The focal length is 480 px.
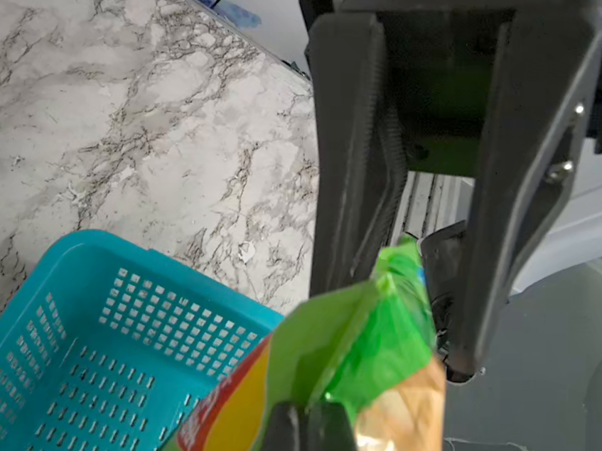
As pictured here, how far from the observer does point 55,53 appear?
54.7 cm

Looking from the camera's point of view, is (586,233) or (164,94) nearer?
(586,233)

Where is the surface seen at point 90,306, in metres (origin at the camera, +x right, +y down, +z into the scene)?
(-0.178, 0.062, 0.420)

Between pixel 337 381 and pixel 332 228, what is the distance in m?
0.04

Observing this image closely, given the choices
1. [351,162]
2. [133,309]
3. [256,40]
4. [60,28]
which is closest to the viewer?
[351,162]

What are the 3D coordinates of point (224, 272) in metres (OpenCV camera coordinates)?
(-0.082, 0.044, 0.529)

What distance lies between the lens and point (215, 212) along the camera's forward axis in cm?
55.5

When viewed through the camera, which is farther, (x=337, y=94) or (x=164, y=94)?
(x=164, y=94)

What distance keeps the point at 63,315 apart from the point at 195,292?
106 mm

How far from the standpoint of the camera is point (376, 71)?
129 millimetres

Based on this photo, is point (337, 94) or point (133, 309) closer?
point (337, 94)

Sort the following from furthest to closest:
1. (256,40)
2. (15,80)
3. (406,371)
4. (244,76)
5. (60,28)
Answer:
(256,40) → (244,76) → (60,28) → (15,80) → (406,371)

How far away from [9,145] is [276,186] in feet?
0.97

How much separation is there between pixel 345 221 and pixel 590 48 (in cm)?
7.0

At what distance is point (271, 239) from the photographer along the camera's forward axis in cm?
57.3

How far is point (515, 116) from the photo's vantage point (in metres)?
0.11

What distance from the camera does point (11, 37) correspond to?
530mm

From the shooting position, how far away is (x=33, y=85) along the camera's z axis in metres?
0.52

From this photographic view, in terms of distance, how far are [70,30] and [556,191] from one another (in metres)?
0.61

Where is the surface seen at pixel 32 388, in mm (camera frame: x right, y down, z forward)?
(-212, 117, 399)

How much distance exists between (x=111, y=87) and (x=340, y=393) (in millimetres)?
560

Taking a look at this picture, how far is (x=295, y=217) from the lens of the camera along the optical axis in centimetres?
60.3

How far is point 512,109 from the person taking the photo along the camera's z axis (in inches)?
4.44
